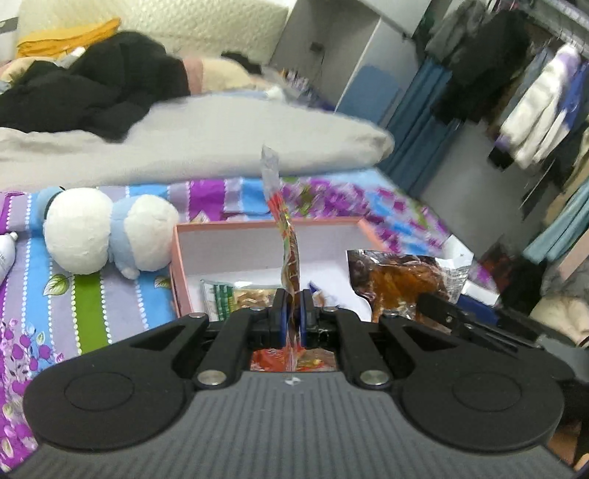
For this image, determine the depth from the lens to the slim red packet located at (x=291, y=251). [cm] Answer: approximately 16.1 centimetres
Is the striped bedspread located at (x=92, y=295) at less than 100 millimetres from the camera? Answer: no
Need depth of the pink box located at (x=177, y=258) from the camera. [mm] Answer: approximately 311 millimetres
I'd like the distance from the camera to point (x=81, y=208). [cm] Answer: approximately 30.6 centimetres
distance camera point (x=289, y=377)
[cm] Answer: approximately 6.1 centimetres
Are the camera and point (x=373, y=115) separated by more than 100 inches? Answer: no
